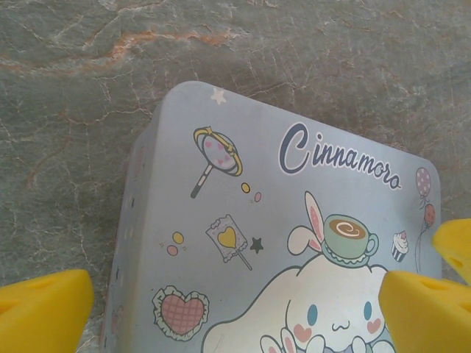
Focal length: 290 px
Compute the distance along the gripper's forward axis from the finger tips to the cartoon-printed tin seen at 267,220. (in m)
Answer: 0.022
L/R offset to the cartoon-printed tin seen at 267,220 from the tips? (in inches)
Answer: right by 0.5
